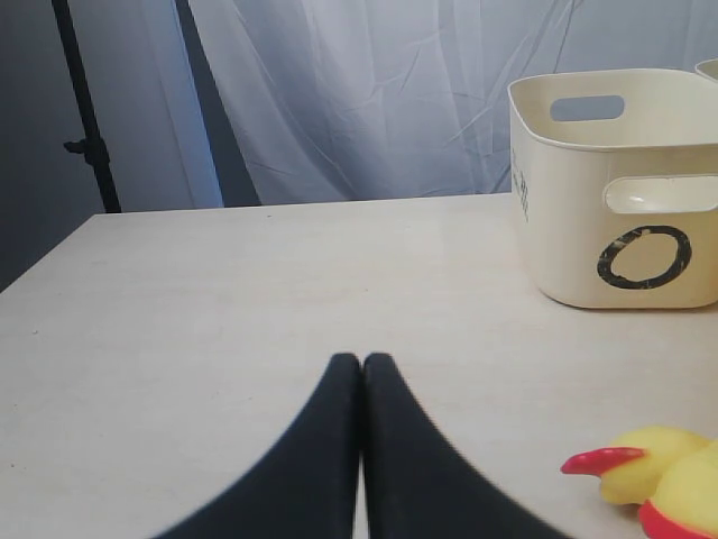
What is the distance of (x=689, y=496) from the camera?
0.247 meters

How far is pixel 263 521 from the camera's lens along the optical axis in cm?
6.1

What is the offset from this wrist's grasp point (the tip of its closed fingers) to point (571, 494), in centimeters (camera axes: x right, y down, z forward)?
(11.8, 10.8, 19.3)

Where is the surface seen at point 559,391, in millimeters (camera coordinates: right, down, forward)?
(139, 101, 382)

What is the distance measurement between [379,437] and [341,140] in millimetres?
829

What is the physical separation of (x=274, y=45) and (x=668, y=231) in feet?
2.086

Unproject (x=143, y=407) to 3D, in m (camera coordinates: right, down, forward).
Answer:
(-0.157, 0.119, 0.408)

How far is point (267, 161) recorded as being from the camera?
97.7 cm

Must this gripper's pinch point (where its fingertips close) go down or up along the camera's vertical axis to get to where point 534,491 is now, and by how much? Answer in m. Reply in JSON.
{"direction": "down", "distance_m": 0.108}

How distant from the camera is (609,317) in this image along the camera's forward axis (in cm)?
44.8

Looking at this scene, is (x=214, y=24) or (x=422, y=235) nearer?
(x=422, y=235)

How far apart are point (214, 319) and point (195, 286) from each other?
6.8 centimetres

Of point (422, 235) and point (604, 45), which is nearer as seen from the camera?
point (422, 235)

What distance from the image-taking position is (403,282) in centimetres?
52.4

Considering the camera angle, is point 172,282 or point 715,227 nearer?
point 715,227

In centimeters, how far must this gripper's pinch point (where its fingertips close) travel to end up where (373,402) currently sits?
2.6

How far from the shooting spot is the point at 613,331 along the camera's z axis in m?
0.431

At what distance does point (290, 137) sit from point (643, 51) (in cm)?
53.7

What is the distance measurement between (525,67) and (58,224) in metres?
0.841

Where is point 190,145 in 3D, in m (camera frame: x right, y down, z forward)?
(-0.320, -0.189, 1.060)

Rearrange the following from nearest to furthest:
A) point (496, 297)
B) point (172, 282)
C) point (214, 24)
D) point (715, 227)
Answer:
point (715, 227)
point (496, 297)
point (172, 282)
point (214, 24)

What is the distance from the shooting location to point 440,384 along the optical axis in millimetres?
399

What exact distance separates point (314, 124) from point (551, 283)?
1.770ft

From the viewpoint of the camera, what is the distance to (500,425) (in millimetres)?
361

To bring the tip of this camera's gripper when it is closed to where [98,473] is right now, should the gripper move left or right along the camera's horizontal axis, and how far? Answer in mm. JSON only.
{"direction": "left", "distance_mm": 168}

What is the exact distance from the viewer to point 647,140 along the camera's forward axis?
0.579 m

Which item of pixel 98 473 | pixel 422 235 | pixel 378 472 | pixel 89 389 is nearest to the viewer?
pixel 378 472
